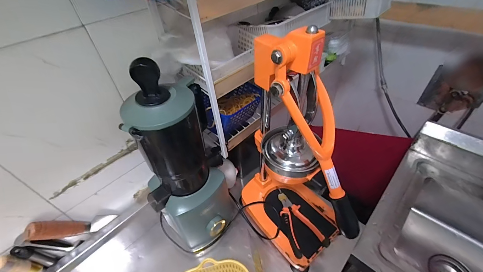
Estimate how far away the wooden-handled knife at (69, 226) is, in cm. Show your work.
Edges: (23, 232), (107, 224)
Physical span across the view ~ 17.4 cm
Span in the image = sqrt((107 - 23)**2 + (232 - 224)**2) = 84 px
Focal length ~ 220 px
Distance = focal length * physical span / span in the image = 220 * 17.4 / 84 = 45.6 cm
